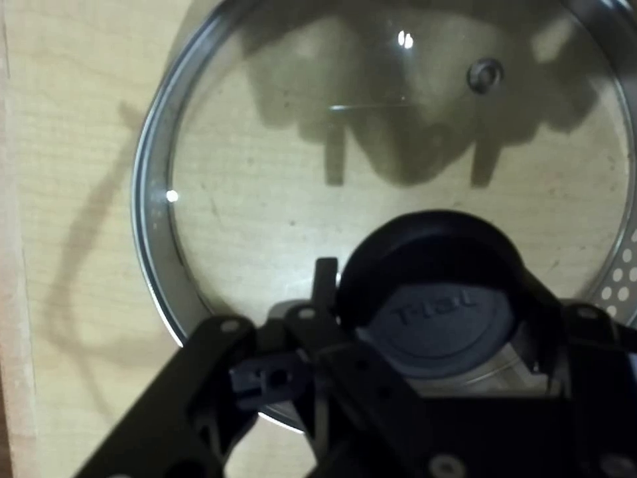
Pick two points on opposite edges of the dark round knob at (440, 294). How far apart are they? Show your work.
Physical span ~ 4.8 cm
Opposite edges: (369, 236), (503, 345)
Span in pixels = sqrt((503 - 369)**2 + (345 - 236)**2) = 173 px
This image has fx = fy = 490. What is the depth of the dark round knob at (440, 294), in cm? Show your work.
Depth = focal length * physical span / span in pixels = 490 * 4.8 / 173 = 13.6 cm
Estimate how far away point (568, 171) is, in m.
0.201
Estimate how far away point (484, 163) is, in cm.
20.1
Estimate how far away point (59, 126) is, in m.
0.197
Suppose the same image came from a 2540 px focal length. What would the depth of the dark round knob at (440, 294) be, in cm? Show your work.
Depth = focal length * physical span / span in pixels = 2540 * 4.8 / 173 = 70.5 cm
